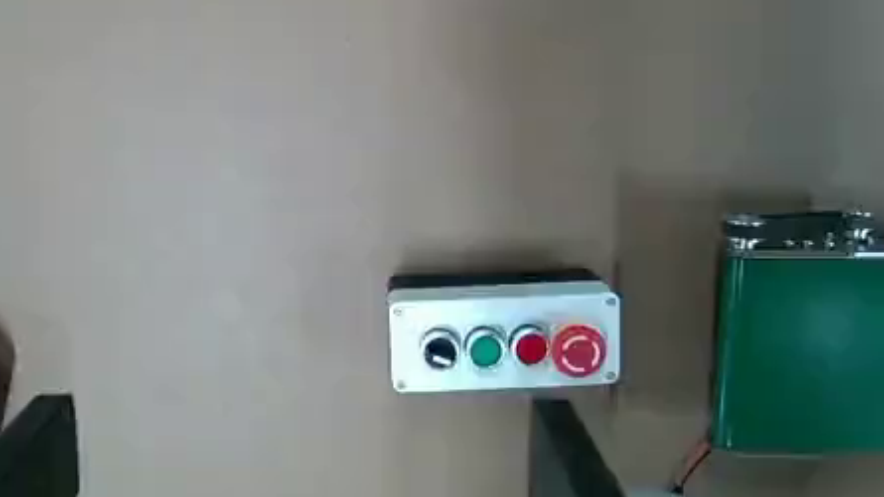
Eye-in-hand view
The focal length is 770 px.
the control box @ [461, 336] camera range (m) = 0.57
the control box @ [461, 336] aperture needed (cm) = 8
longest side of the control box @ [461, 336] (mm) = 169
